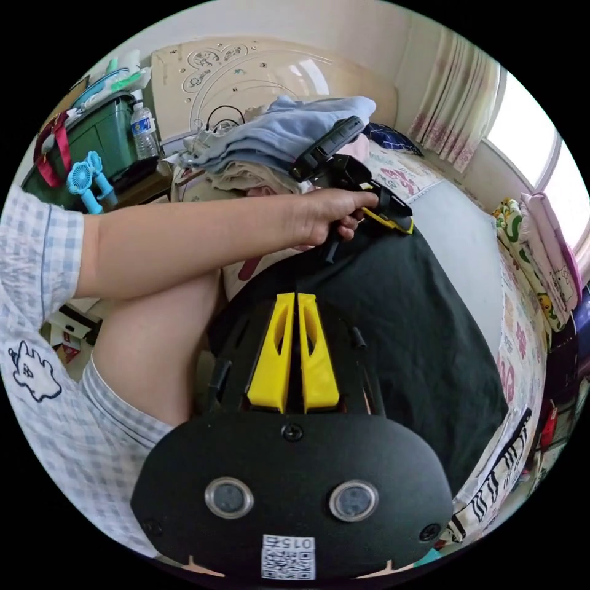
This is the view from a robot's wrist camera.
the surface at <322, 444> observed depth - 4.1 cm
which farther the surface at <405, 190> or the surface at <435, 319> - The surface at <405, 190>
the surface at <418, 192> distance from viewpoint - 60.7 cm
